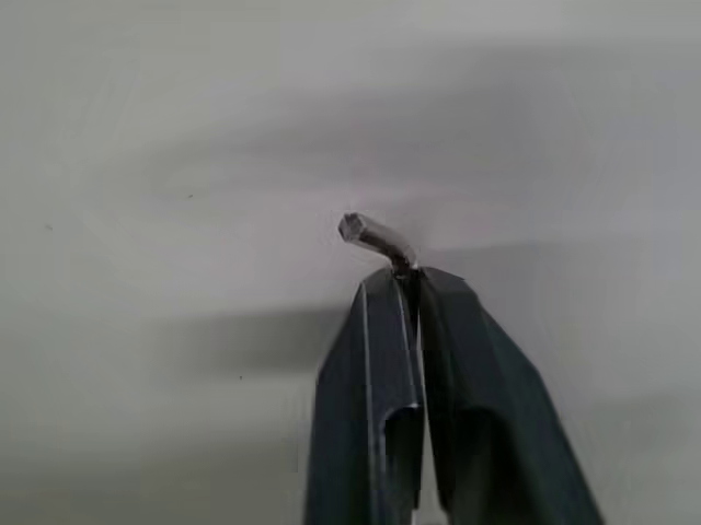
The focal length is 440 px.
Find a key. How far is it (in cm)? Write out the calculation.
Position in the image: (375, 236)
Opposite edges: (341, 219), (415, 262)
Apparent span = sqrt((415 - 341)^2 + (262 - 219)^2) = 86 px
True span ≈ 2.1 cm
Depth = focal length * true span / apparent span = 440 * 2.1 / 86 = 10.7 cm
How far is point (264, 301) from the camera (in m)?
0.098
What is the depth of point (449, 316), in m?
0.073
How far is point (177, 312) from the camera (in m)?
0.096
